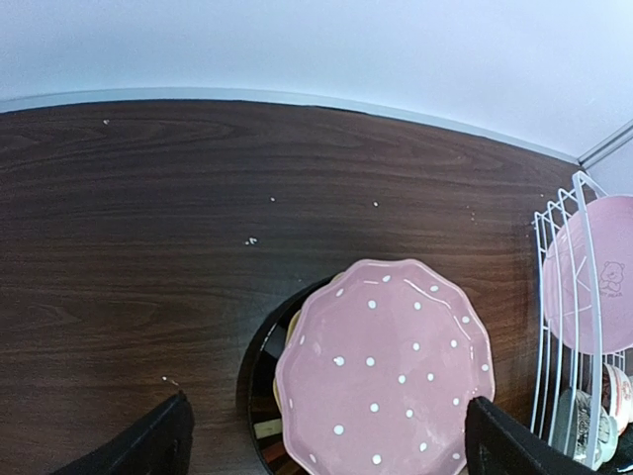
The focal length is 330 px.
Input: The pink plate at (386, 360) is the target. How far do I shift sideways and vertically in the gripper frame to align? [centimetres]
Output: right by 4.4 and down by 9.1
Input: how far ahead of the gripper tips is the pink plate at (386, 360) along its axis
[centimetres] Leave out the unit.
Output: 12.1
